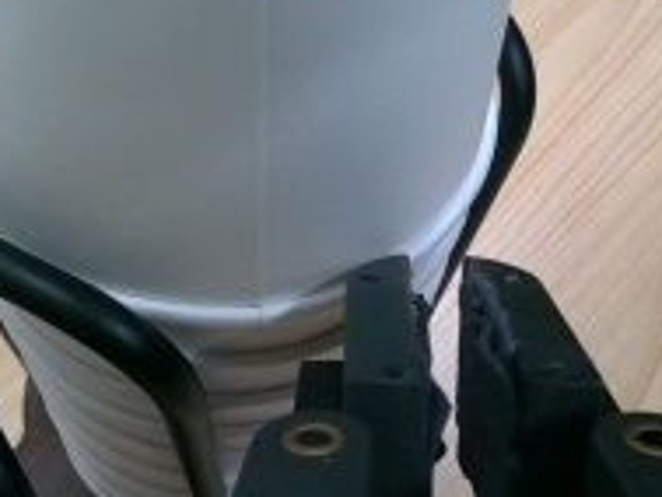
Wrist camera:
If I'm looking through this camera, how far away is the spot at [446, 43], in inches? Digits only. 3.5
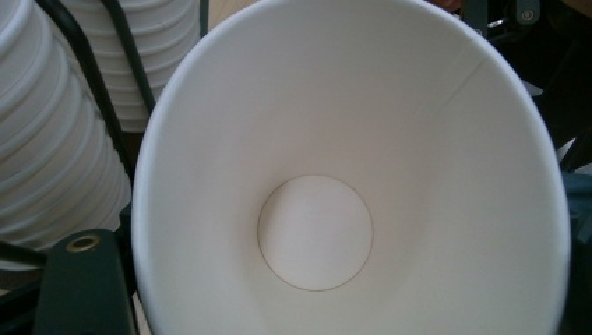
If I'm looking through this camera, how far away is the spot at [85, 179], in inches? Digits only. 5.5
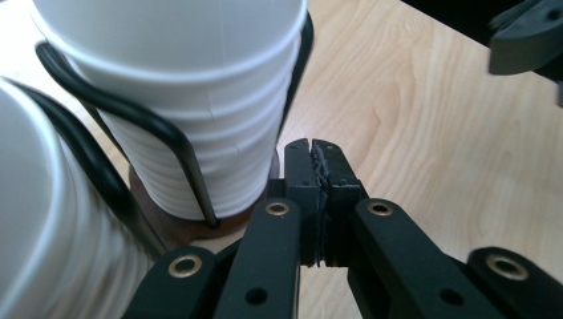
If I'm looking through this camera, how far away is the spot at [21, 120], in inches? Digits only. 2.6
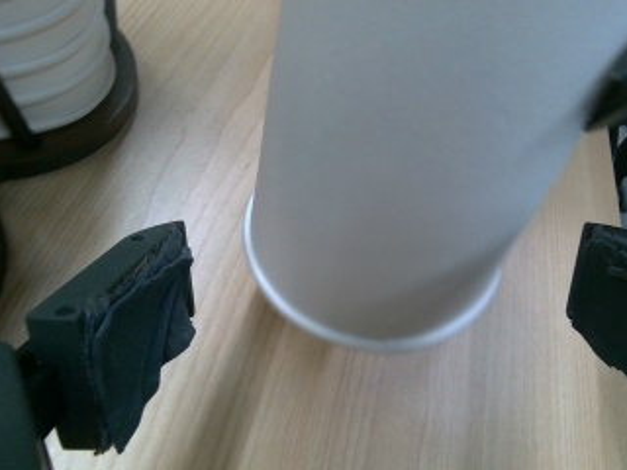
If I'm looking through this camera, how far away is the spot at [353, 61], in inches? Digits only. 2.9
